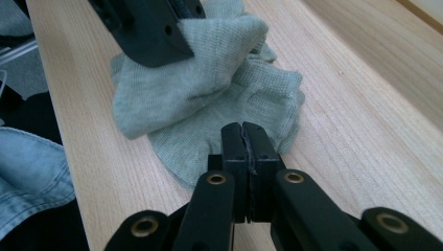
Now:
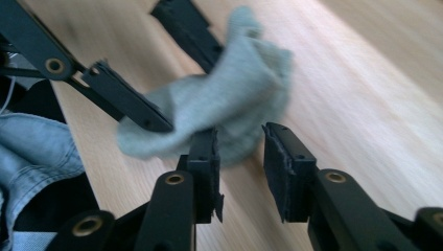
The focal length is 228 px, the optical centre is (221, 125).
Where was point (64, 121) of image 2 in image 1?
[57, 141]
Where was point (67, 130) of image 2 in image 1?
[60, 150]
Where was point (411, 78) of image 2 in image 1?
out of view
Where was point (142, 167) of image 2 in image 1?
hidden
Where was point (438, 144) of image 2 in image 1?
out of view
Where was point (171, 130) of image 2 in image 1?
moved
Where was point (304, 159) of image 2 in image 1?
on the gripper
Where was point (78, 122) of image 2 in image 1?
[78, 159]
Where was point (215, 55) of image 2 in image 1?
moved
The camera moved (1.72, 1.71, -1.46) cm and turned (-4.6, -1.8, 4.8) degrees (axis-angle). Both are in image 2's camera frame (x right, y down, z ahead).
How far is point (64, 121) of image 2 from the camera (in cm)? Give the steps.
Same point in image 1: (57, 141)
Lens distortion: small
Without the rotation = (57, 141) rotated by (4.6, 1.8, -4.8) degrees = (69, 136)
Disparity in y = 136 - 121 = 15 px
Pixels from centre = 136 - 125 = 11 px
Depth = (focal length * move down - pixels from centre * move ahead) / disparity = (228 * 1.71 - 11 * (-1.46)) / 15 = (389.88 - (-16.06)) / 15 = 405.94 / 15 = 27.1 cm
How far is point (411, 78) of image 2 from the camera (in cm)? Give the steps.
Same point in image 1: out of view, so can't triangulate
Estimated depth: about 11.4 cm
